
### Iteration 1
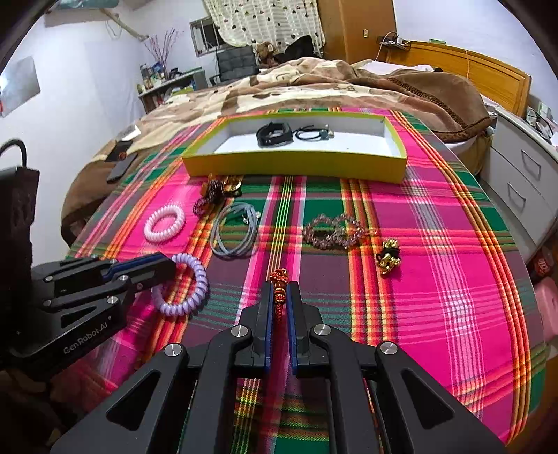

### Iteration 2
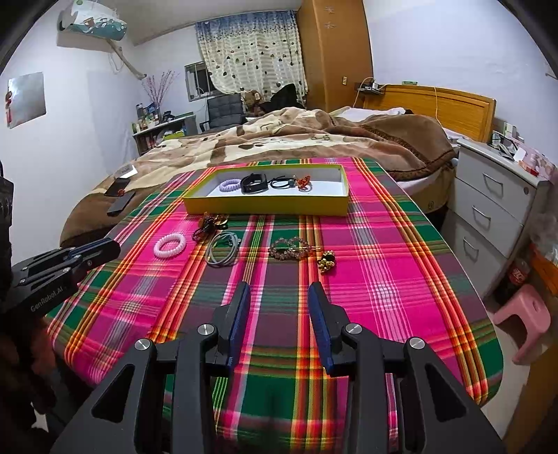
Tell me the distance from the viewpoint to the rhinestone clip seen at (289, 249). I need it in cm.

25.4

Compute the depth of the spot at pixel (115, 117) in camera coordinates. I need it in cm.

158.0

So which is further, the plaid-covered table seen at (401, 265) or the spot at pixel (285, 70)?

spot at pixel (285, 70)


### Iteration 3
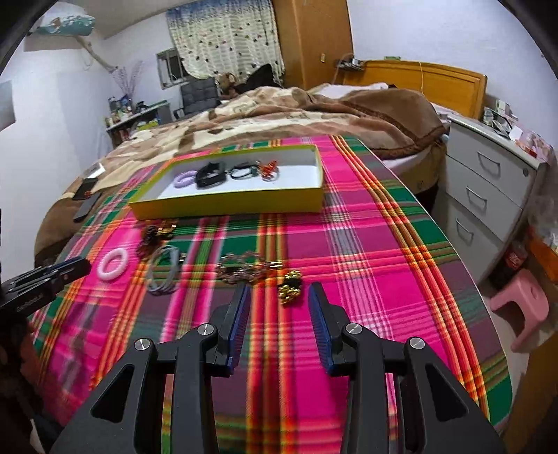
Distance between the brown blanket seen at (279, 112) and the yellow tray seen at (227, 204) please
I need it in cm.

99.9


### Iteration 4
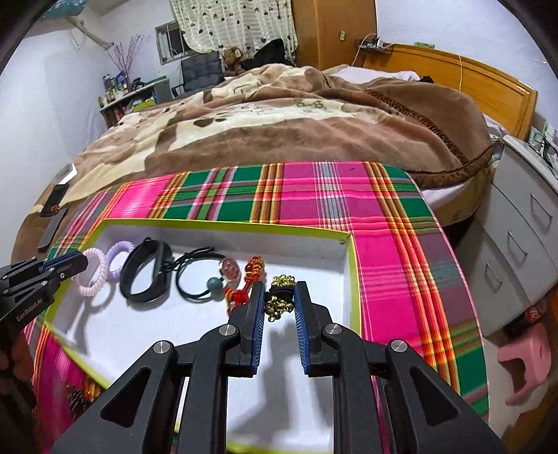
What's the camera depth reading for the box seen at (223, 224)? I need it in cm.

17.4

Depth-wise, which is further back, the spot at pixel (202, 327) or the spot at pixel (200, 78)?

spot at pixel (200, 78)

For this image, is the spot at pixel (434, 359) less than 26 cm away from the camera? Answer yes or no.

Yes

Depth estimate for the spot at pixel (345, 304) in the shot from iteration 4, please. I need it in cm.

14.2

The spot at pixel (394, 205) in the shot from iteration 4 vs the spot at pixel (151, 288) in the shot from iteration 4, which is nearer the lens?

spot at pixel (151, 288) in the shot from iteration 4

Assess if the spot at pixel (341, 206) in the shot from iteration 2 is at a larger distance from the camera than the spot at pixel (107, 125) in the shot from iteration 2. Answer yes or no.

No

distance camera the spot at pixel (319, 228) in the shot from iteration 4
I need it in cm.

15.8

